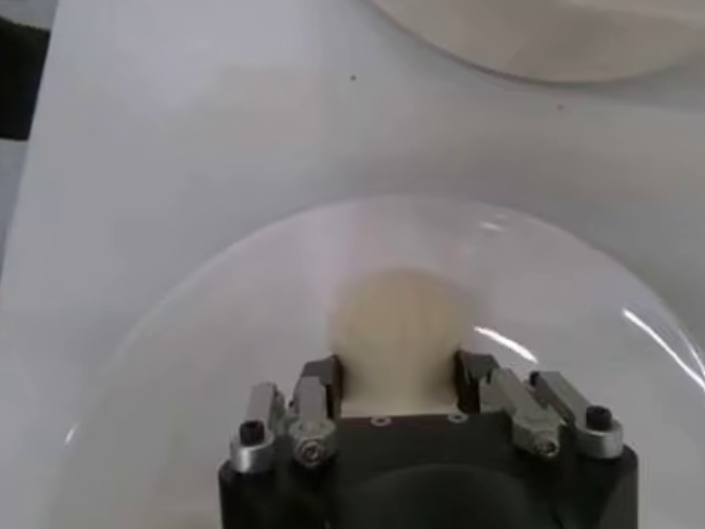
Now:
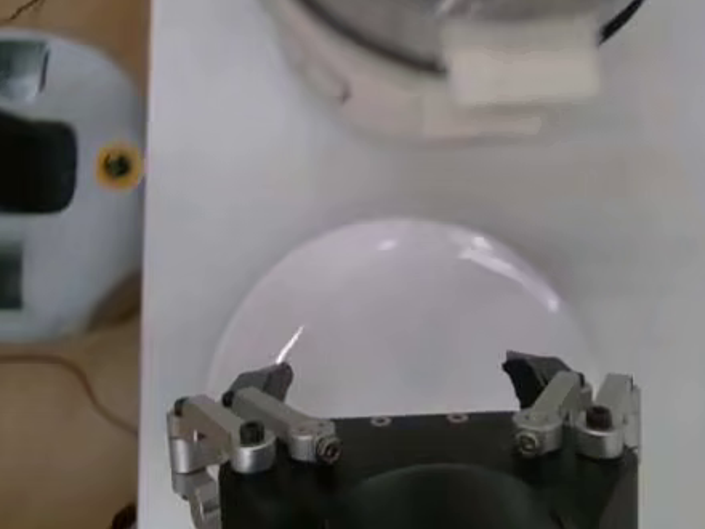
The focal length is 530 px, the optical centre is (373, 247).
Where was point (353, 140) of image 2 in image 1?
[388, 50]
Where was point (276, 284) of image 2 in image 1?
[217, 264]
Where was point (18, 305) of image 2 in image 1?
out of view
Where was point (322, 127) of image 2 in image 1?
[342, 23]
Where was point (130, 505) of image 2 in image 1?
hidden
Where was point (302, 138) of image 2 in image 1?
[306, 35]
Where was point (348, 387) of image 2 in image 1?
hidden
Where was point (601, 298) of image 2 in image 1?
out of view
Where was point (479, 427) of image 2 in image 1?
on the gripper
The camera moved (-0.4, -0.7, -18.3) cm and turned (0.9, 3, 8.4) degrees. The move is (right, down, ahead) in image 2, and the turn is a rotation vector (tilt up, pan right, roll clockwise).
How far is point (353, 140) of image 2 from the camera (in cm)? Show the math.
In image 1: (388, 50)
Lens distortion: small
With the camera's turn undone = (388, 50) rotated by (-0.9, -3, -8.4) degrees = (332, 61)
Parallax in y = 61 - 140 = -79 px
Pixels from centre = 61 - 247 = -186 px
Depth = (focal length * move down - pixels from centre * move ahead) / parallax = (530 * (-0.7) - (-186) * (-18.3)) / (-79) = (-371 - 3403.8) / (-79) = -3774.8 / (-79) = 47.8 cm
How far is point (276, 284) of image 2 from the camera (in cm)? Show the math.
In image 1: (217, 264)
Lens distortion: small
With the camera's turn undone = (217, 264) rotated by (-0.9, -3, -8.4) degrees = (191, 298)
Parallax in x = 191 - 276 = -85 px
Pixels from centre = 191 - 373 = -182 px
Depth = (focal length * move right - pixels from centre * move ahead) / parallax = (530 * (-0.4) - (-182) * (-18.3)) / (-85) = (-212 - 3330.6) / (-85) = -3542.6 / (-85) = 41.7 cm
